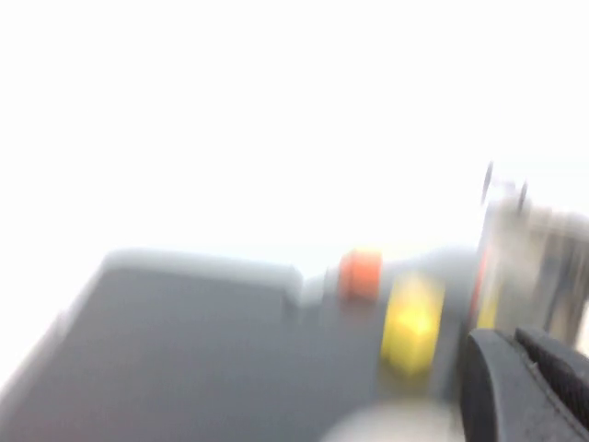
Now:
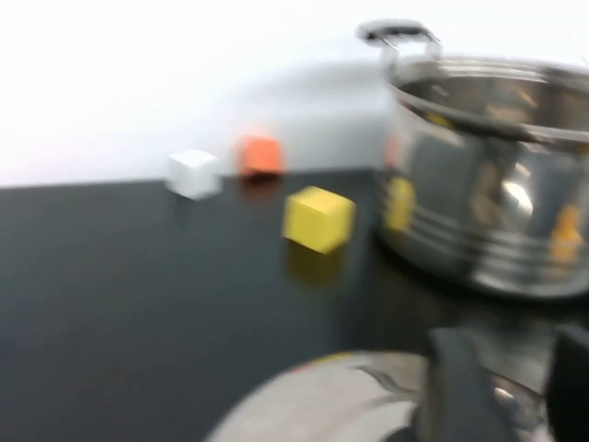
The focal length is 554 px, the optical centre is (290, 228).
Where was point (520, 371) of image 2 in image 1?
out of view
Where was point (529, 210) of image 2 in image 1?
out of view
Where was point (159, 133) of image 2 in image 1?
[280, 251]
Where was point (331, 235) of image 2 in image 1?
[420, 349]
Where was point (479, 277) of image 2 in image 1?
hidden
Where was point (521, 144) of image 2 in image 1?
out of view
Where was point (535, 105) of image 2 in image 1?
out of view
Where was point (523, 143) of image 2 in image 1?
out of view
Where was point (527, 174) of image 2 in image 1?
out of view
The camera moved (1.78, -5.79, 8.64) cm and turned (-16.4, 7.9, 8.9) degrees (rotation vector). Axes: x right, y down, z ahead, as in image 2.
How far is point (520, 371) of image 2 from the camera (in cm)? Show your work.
Same point in image 1: out of view, so can't triangulate
Depth ~ 32.9 cm
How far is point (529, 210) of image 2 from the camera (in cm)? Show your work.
Same point in image 1: out of view, so can't triangulate
Depth ~ 36.6 cm
